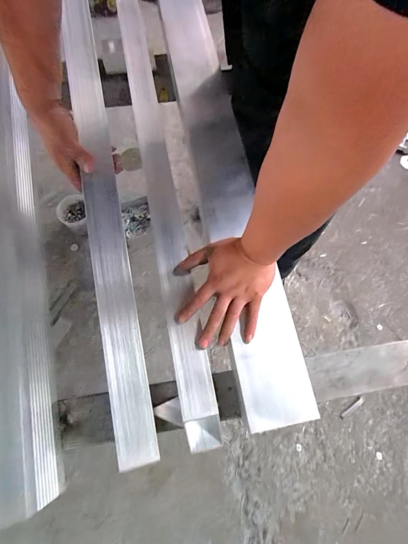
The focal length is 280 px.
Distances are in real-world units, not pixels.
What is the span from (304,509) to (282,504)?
6.4cm

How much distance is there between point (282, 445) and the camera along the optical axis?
83.7 centimetres

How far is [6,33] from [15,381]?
0.452m

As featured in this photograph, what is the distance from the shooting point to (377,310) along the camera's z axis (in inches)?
39.11

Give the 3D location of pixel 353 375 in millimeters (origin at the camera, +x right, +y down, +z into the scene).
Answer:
(273, 189, 500)

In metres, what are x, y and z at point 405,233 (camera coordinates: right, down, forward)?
(0.789, -0.150, 1.088)

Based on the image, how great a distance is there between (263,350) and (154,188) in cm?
33.3

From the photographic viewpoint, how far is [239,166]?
0.540 meters

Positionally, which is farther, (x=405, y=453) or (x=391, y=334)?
(x=391, y=334)

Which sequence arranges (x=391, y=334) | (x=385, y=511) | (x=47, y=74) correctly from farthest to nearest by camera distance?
1. (x=391, y=334)
2. (x=385, y=511)
3. (x=47, y=74)

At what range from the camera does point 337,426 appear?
854 millimetres

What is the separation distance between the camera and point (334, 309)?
0.997 m

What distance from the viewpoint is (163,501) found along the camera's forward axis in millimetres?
804

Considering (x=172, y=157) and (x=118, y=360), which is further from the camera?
(x=172, y=157)

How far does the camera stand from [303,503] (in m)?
0.785

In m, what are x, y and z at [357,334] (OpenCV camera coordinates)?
(0.540, 0.221, 0.967)

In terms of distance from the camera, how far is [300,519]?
77.3cm

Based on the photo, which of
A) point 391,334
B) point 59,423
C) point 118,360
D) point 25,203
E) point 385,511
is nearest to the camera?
point 118,360

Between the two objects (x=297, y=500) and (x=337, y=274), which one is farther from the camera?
(x=337, y=274)

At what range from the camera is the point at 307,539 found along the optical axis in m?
0.758

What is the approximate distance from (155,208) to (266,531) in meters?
0.916

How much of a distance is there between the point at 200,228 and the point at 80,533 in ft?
2.956

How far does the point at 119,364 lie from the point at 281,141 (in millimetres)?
324
